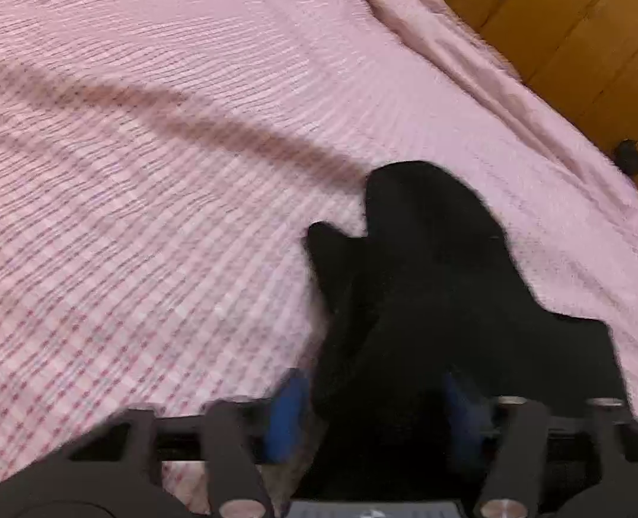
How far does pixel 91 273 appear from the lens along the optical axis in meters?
0.175

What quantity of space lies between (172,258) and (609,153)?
120.33 inches

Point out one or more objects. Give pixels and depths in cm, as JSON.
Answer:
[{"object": "black garment", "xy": [435, 290], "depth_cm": 17.7}, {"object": "pink striped bedspread", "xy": [109, 171], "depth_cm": 21.9}]

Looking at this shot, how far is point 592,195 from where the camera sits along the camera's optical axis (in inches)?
30.14

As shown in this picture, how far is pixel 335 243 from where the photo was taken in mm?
256

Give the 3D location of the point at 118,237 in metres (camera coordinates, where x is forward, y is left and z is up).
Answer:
(0.196, 0.095, 0.011)

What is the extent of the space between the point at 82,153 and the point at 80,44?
0.408 ft

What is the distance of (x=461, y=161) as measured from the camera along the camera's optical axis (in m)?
0.466

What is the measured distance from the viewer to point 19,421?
0.121 metres

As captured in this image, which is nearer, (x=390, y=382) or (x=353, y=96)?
(x=390, y=382)

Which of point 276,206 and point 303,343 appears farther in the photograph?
point 276,206

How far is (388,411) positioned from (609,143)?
3053 millimetres

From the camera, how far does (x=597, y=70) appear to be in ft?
7.177

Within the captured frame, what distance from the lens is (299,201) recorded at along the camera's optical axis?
28.4 cm

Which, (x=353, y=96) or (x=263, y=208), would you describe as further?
(x=353, y=96)

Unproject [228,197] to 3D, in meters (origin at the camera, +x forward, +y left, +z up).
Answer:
(0.255, 0.053, 0.036)

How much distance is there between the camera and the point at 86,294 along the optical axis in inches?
6.56

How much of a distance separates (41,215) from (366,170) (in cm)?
21.6
